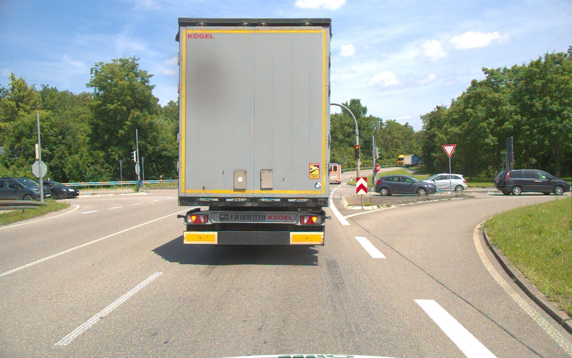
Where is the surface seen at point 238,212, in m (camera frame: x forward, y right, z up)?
(10.19, -1.10, -0.73)

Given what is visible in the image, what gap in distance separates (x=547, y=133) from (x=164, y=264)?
1961 inches

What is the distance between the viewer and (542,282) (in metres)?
6.41

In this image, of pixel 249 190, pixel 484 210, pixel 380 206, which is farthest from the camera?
pixel 380 206

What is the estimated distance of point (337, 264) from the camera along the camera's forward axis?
27.2 ft

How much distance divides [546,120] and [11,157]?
206 ft

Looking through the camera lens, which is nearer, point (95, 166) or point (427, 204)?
point (427, 204)

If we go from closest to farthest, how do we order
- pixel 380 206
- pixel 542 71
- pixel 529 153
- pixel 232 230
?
pixel 232 230, pixel 380 206, pixel 542 71, pixel 529 153

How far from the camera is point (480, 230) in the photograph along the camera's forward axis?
13456 mm

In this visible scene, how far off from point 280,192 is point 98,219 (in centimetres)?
1123

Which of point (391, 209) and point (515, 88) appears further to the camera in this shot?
point (515, 88)

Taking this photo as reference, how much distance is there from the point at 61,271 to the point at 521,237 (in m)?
8.87

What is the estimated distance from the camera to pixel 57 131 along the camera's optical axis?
6228 centimetres

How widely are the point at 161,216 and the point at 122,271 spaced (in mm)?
10776

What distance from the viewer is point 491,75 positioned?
178 ft

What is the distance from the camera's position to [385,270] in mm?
7877

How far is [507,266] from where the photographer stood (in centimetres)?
806

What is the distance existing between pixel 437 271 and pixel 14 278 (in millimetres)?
6562

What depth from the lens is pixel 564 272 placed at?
655cm

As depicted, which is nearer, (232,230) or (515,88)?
(232,230)

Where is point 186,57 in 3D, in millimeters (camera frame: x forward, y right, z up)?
(8007, -1732, 1878)

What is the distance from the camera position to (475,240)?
11.5m

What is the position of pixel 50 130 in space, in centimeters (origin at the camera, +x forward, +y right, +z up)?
(6167, -3085, 555)
